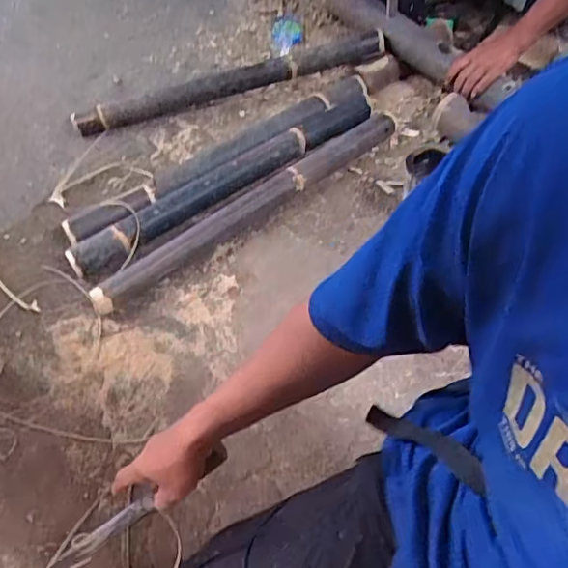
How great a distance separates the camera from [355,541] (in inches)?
21.78

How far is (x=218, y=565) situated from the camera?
2.015 feet

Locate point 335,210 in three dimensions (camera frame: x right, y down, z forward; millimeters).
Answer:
(109, -156, 1213)

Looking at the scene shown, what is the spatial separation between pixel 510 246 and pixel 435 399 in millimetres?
338

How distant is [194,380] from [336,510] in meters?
0.467

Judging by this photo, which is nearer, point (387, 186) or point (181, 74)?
point (387, 186)

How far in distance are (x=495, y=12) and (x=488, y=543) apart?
1524 mm

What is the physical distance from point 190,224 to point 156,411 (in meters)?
0.400

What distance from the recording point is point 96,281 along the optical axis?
1136 millimetres

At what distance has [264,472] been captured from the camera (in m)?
0.902

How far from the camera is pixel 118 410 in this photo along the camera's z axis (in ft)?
3.197

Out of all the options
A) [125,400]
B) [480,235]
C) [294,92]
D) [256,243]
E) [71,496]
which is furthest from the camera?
[294,92]

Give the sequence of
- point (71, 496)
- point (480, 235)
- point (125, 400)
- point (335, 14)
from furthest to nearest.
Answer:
point (335, 14) > point (125, 400) > point (71, 496) > point (480, 235)

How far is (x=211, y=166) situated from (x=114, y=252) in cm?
27.5

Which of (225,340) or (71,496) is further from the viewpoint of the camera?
(225,340)

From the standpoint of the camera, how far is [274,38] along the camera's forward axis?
63.59 inches

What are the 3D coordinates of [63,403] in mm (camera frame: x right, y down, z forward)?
(-377, 204, 980)

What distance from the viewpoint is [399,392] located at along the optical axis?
95.5 centimetres

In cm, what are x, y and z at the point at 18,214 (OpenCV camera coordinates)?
(-57.9, -15.1, 125.4)

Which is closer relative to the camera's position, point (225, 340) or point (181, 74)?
point (225, 340)

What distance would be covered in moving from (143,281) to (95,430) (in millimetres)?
287

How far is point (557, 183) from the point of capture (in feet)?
0.902

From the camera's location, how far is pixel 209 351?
103.2 cm
